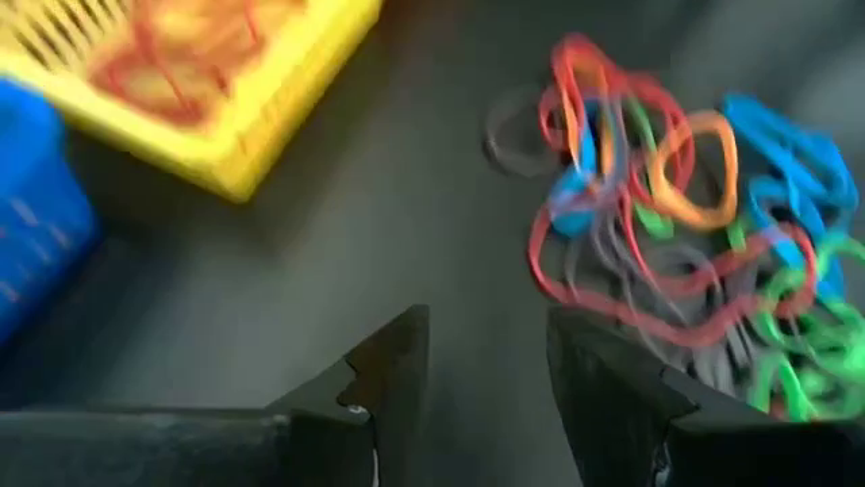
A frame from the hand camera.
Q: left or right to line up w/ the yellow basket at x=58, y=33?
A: left
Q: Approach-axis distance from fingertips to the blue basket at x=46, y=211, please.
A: around 1.0 in
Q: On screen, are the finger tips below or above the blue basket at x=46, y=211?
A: below
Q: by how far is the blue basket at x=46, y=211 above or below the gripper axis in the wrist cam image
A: up by 0.9 in
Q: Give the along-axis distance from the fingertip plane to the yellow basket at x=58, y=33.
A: around 3.6 in
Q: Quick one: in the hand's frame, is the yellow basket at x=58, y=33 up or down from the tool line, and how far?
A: up by 3.0 in
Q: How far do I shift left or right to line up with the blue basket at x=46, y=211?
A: left by 4.9 in
